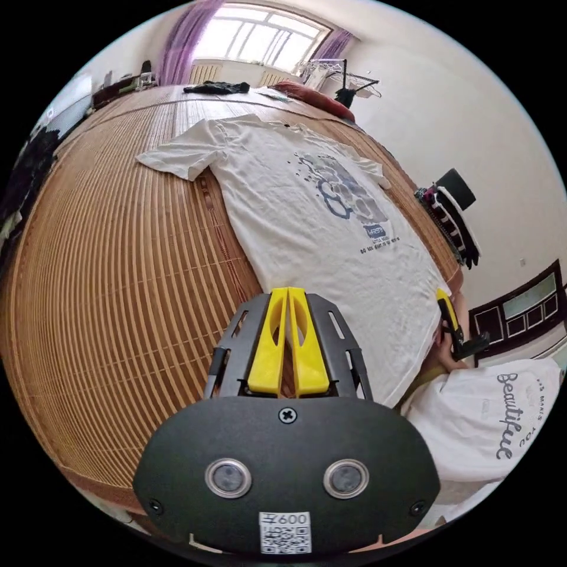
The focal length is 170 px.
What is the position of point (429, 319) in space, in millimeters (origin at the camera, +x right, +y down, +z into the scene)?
(387, 84, 348)

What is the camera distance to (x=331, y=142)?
1.855ft

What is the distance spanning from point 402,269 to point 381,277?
124 millimetres

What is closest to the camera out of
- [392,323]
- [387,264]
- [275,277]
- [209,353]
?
[209,353]

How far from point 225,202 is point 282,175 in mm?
168

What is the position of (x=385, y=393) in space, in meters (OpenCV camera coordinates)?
(0.167, 0.176, 0.219)

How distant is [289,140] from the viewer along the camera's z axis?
1.389 ft

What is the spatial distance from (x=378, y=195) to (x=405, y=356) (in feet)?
1.761

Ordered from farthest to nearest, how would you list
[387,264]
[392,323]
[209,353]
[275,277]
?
[387,264] → [392,323] → [275,277] → [209,353]

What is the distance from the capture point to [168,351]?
0.150m

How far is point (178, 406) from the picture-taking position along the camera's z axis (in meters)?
0.133

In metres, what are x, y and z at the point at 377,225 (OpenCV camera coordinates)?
(0.255, -0.176, 0.407)

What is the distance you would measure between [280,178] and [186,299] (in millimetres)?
306

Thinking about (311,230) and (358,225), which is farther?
(358,225)

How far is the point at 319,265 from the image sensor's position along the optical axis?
0.265m

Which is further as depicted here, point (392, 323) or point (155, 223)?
point (392, 323)

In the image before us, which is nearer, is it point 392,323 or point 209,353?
point 209,353

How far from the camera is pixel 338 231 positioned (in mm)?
319

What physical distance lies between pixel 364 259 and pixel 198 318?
0.311 meters

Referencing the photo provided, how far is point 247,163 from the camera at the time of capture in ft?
0.985

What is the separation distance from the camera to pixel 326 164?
44.0 cm

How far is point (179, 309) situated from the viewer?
172mm

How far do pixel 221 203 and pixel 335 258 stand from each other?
217 mm
